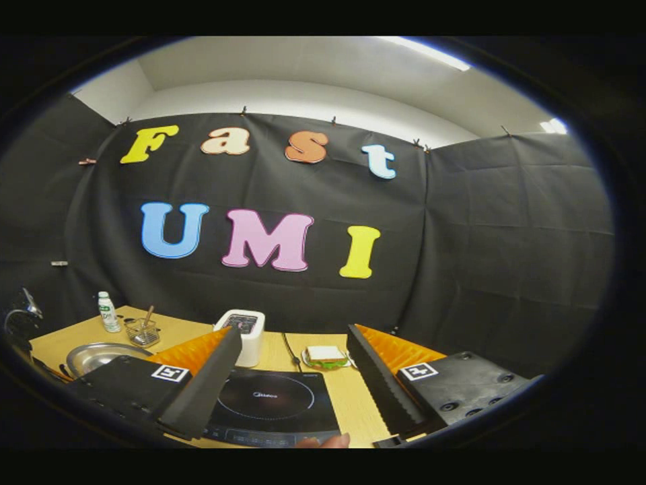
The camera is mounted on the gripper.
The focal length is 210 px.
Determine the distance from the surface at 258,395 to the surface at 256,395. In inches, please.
0.3 in

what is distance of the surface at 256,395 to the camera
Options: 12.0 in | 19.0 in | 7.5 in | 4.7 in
12.0 in

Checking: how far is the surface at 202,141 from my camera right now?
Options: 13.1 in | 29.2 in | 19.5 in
29.2 in

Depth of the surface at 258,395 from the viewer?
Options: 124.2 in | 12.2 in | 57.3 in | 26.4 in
12.2 in

